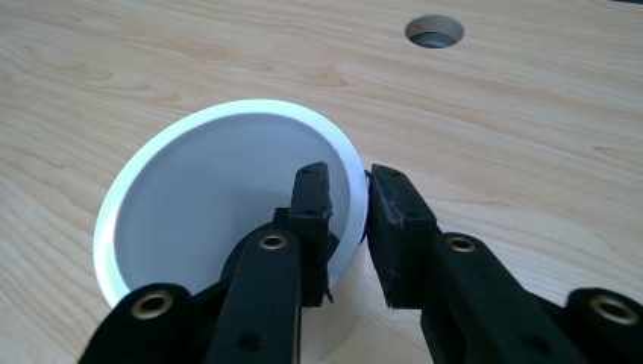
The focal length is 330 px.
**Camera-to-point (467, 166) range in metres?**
~0.207 meters

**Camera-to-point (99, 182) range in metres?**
~0.237 meters

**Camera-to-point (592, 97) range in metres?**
~0.225 meters

